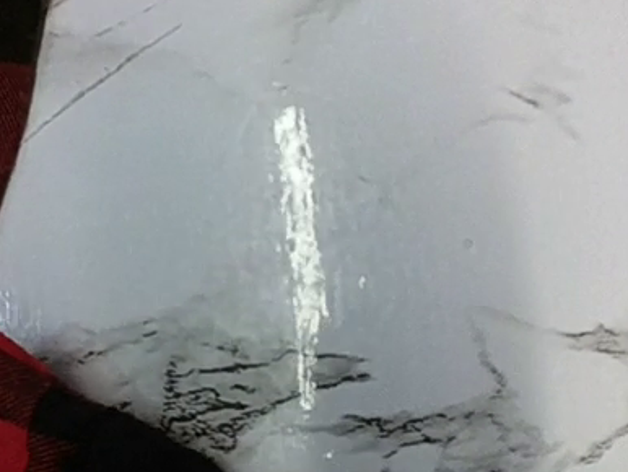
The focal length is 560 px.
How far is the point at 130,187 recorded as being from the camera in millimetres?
114

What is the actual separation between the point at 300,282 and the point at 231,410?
28 mm

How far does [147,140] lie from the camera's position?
0.116m

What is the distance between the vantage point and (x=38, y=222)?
114 millimetres

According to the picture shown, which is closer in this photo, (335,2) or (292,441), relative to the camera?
(292,441)

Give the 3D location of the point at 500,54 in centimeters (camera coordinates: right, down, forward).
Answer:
(4.1, -3.9, 11.4)

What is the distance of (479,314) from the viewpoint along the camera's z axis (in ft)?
0.337

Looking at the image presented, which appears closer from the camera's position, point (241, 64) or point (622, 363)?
point (622, 363)

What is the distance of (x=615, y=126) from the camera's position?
0.357ft

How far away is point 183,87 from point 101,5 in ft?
0.118

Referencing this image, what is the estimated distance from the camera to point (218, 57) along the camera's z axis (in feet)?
0.392

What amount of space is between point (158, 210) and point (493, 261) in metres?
0.068

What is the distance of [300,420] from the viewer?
0.331ft

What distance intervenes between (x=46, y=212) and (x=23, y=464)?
56 millimetres

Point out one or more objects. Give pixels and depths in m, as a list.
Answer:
- bench (466, 215): 0.107 m

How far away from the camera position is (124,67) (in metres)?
0.121

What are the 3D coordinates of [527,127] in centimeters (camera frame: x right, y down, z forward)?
(4.5, -2.3, 11.0)
